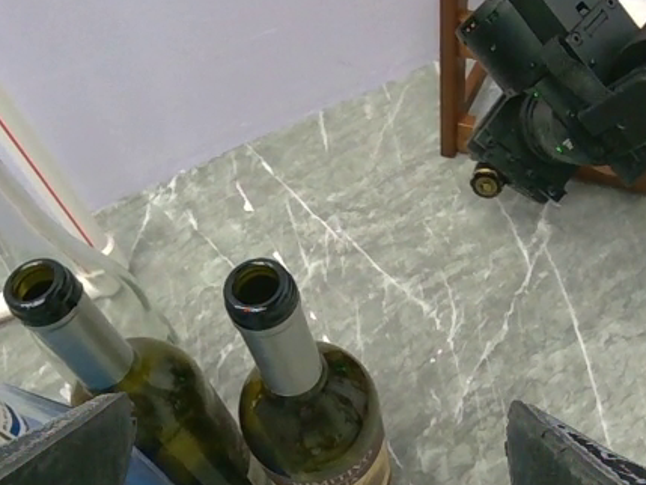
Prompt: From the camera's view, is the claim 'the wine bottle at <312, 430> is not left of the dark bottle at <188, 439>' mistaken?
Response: No.

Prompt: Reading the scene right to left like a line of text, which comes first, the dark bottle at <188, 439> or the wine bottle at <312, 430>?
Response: The wine bottle.

